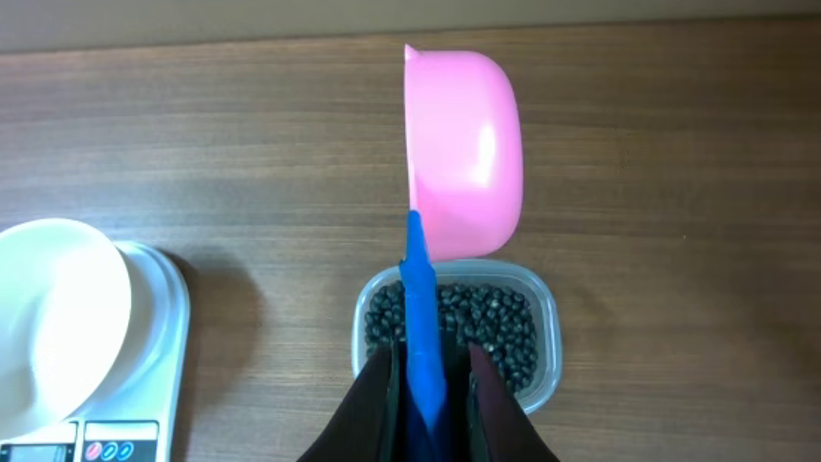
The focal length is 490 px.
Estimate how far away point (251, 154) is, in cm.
52.5
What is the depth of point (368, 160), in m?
0.51
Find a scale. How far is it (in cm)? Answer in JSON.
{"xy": [118, 431], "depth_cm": 41.2}
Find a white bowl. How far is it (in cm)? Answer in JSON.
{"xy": [45, 280], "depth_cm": 43.4}
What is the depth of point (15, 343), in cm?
42.0
